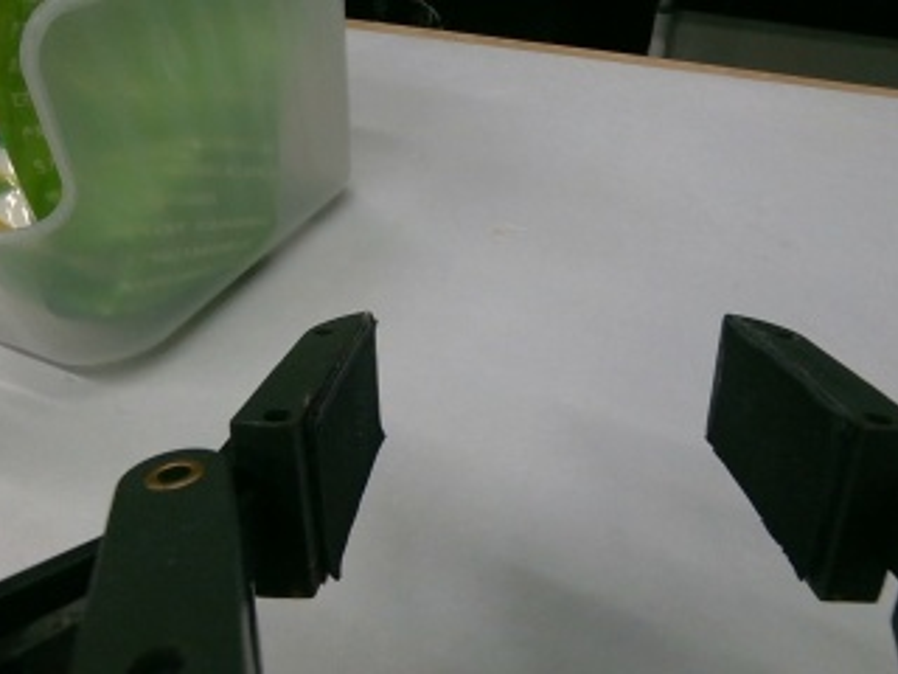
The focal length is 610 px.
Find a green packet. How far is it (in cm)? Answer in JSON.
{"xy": [136, 116], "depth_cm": 13.9}
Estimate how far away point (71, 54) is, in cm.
12.0
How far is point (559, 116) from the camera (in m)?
0.303
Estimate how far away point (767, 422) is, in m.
0.087
